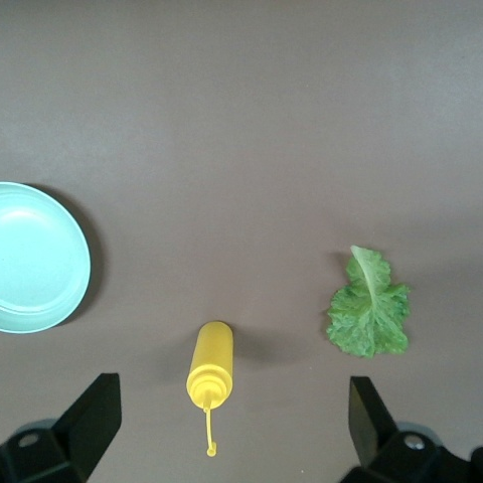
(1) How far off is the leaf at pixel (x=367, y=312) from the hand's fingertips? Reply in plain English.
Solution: Straight-line range from the fingertips to the leaf at pixel (x=367, y=312): 38.0 cm.
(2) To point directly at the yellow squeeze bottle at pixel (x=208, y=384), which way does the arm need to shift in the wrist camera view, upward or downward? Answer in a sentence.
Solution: In my own camera frame, to point at the yellow squeeze bottle at pixel (x=208, y=384) I have to go down.
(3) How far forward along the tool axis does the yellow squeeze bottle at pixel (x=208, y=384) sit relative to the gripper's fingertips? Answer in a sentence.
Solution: Depth-wise, along the approach, the yellow squeeze bottle at pixel (x=208, y=384) lies in front of the fingers by 21.9 cm.
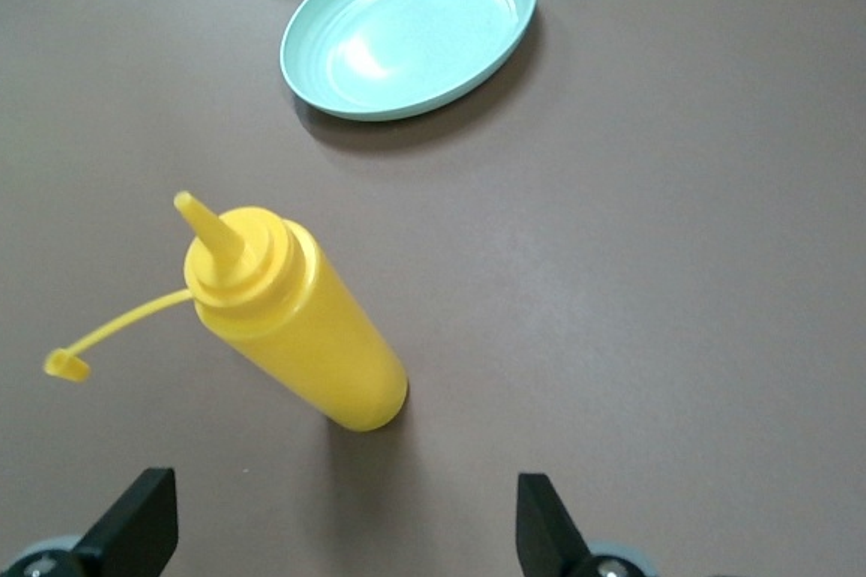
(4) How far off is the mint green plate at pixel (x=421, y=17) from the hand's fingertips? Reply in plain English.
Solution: Straight-line range from the fingertips to the mint green plate at pixel (x=421, y=17): 39.3 cm.
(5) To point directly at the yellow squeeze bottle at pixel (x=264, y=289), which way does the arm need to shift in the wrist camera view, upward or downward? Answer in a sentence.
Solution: In my own camera frame, to point at the yellow squeeze bottle at pixel (x=264, y=289) I have to go up.
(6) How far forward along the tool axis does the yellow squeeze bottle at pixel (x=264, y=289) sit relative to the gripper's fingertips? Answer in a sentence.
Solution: Depth-wise, along the approach, the yellow squeeze bottle at pixel (x=264, y=289) lies in front of the fingers by 2.1 cm.
